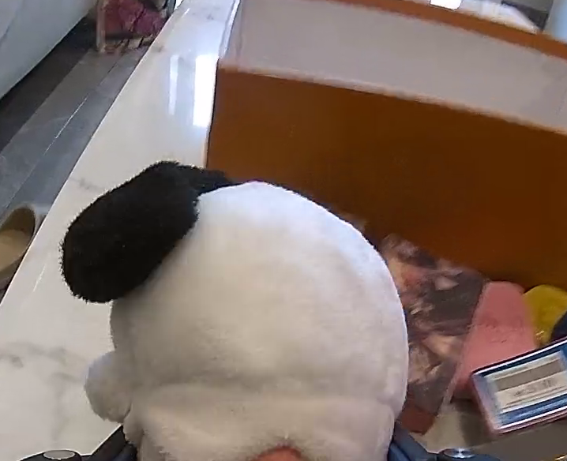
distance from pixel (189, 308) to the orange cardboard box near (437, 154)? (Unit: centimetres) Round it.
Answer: 21
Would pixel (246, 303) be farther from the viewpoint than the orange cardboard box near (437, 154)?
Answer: No
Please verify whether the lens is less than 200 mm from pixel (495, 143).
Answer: No
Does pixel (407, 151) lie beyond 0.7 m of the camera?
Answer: No
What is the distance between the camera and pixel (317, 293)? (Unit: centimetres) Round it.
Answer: 11
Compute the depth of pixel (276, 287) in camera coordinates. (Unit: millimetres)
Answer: 103
